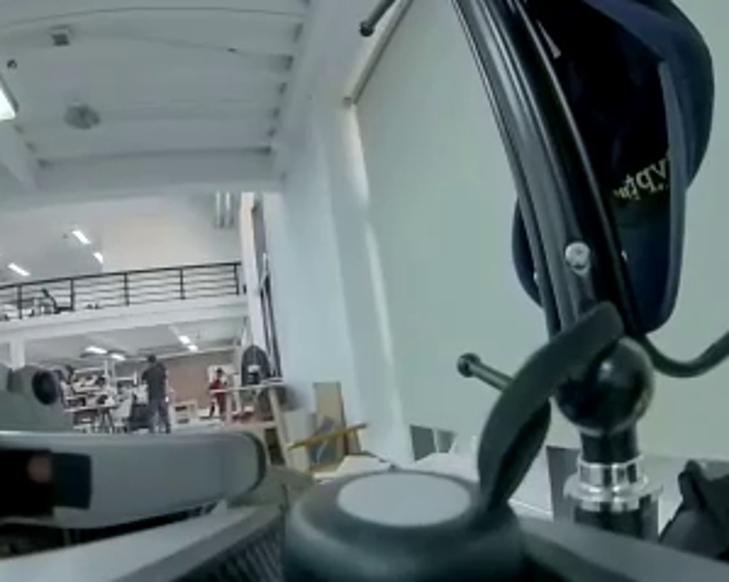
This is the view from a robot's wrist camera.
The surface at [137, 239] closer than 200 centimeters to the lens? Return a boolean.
false
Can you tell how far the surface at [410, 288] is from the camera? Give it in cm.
158.7
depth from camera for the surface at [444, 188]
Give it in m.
1.331
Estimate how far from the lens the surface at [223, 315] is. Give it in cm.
365.6
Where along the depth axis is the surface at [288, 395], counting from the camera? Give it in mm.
3104
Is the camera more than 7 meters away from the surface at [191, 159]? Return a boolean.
false
